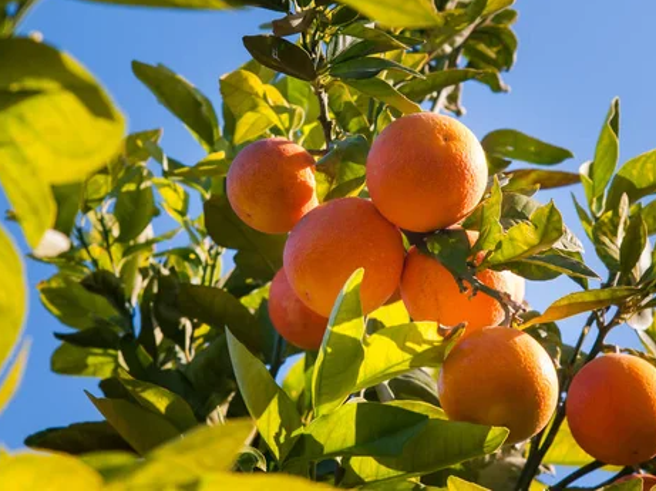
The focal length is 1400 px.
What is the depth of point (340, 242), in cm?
85.8
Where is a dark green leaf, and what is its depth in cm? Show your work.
Location: (281, 56)
Endpoints: (244, 37), (316, 73)
Apparent size = √((316 - 244)² + (73 - 37)²) = 80 px
Physical size ≈ 5.4 cm
Depth = focal length · physical size / apparent size = 1400 · 5.4 / 80 = 94.5 cm
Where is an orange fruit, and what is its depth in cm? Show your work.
Location: (426, 171)
Endpoints: (369, 189), (484, 154)
Apparent size = √((484 - 369)² + (189 - 154)²) = 120 px
Physical size ≈ 7.4 cm
Depth = focal length · physical size / apparent size = 1400 · 7.4 / 120 = 86.3 cm
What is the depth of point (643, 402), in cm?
93.1
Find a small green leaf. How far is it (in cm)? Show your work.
Location: (340, 349)
Endpoints: (325, 413), (359, 269)
Apparent size = √((359 - 325)² + (413 - 269)²) = 148 px
Physical size ≈ 8.6 cm
Depth = focal length · physical size / apparent size = 1400 · 8.6 / 148 = 81.4 cm
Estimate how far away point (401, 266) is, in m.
0.893
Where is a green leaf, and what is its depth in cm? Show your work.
Location: (427, 449)
Endpoints: (345, 474), (505, 429)
Apparent size = √((505 - 345)² + (474 - 429)²) = 166 px
Physical size ≈ 9.8 cm
Depth = focal length · physical size / apparent size = 1400 · 9.8 / 166 = 82.7 cm
